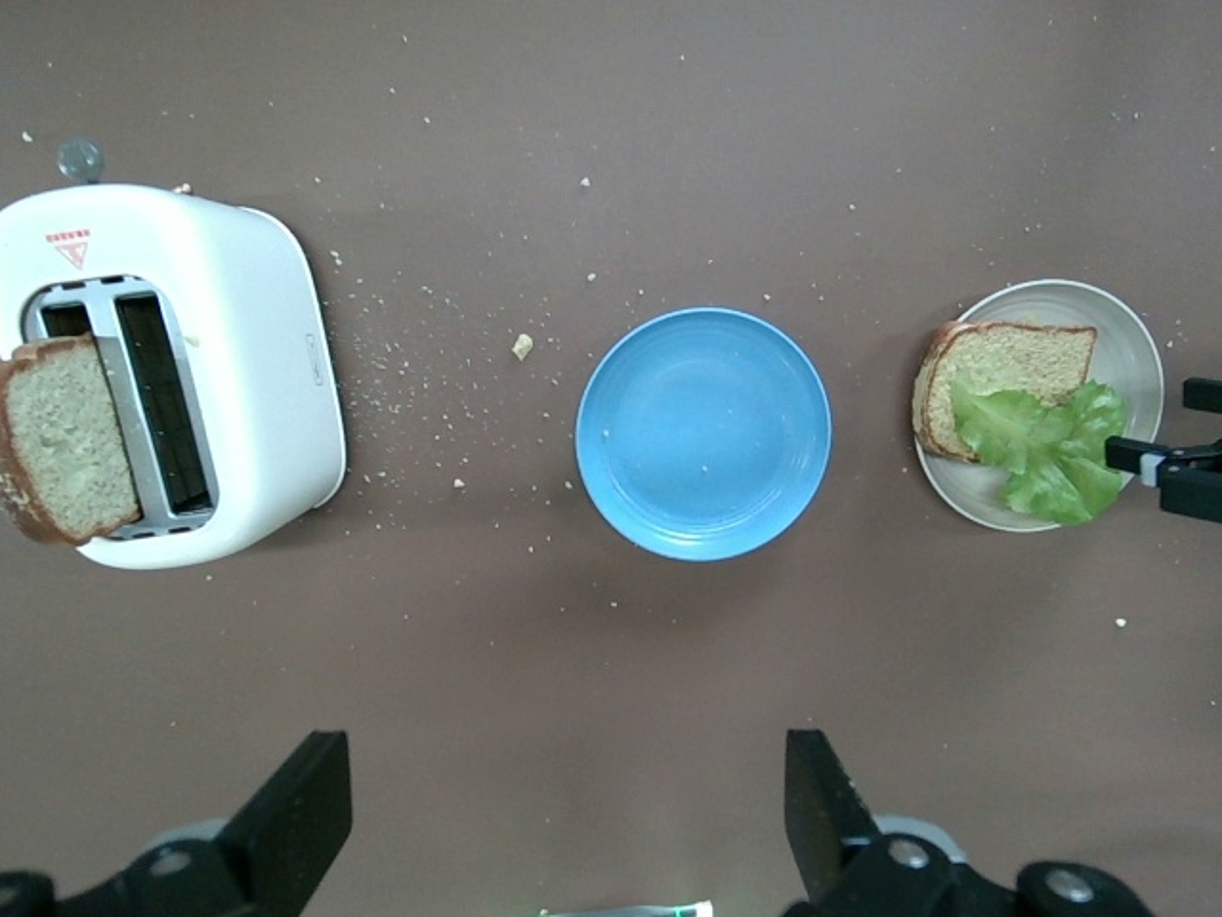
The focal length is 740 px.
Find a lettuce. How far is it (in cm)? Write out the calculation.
Pixel: (1062, 482)
Edges: (1036, 514), (1039, 401)
Size in pixels = sqrt((1039 - 1036)^2 + (514 - 401)^2) = 113 px
Actual size: about 8.6 cm
Distance from the camera = focal length * actual size / size in pixels = 740 * 8.6 / 113 = 56.3 cm
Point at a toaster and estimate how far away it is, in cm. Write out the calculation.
Pixel: (193, 287)
Edges: (131, 186), (206, 561)
Size in pixels = sqrt((206 - 131)^2 + (561 - 186)^2) = 382 px
Actual size: about 21.5 cm
Distance from the camera = focal length * actual size / size in pixels = 740 * 21.5 / 382 = 41.6 cm
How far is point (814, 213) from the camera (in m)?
0.562
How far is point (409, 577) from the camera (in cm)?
61.7
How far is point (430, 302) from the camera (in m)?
0.570
